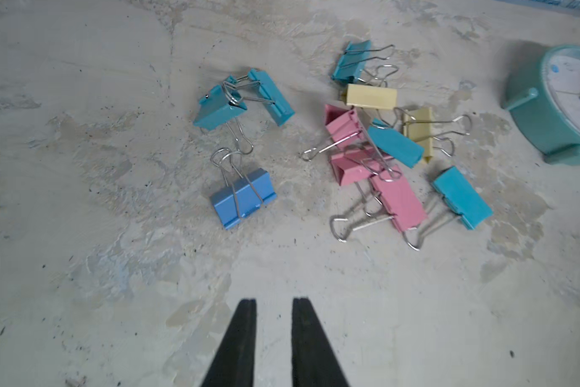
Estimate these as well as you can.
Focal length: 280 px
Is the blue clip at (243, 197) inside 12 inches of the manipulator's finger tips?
yes
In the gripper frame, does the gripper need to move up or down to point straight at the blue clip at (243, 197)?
down
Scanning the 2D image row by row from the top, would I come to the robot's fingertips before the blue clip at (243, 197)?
no
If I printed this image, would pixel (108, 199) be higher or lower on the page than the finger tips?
higher
